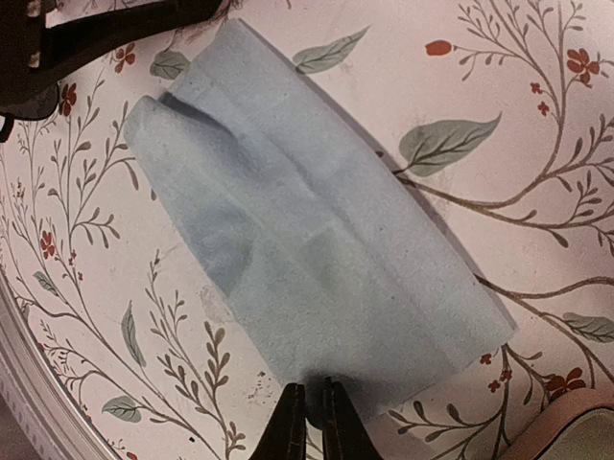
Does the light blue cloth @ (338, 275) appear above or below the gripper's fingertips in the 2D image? Above.
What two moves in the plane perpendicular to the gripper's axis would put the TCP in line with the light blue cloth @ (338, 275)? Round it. Right by 0.01m / up by 0.04m.
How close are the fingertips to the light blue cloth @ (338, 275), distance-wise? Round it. 0.04m.
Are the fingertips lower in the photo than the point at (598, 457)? No.
